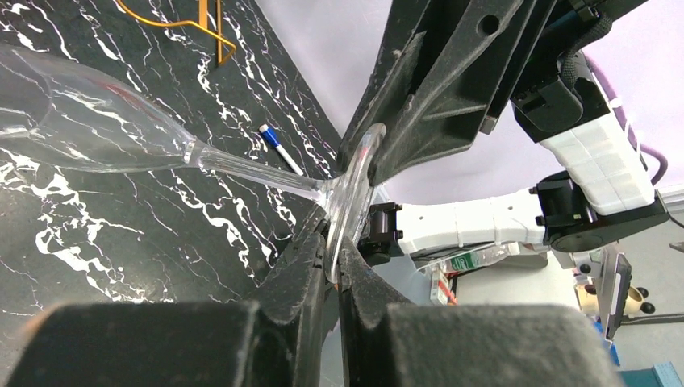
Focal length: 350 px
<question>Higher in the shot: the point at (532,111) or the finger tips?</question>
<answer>The point at (532,111).</answer>
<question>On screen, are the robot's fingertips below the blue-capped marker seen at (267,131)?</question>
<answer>Yes.</answer>
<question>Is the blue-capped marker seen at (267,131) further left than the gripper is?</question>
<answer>Yes.</answer>
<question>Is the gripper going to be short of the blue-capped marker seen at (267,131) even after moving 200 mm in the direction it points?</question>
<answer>Yes.</answer>
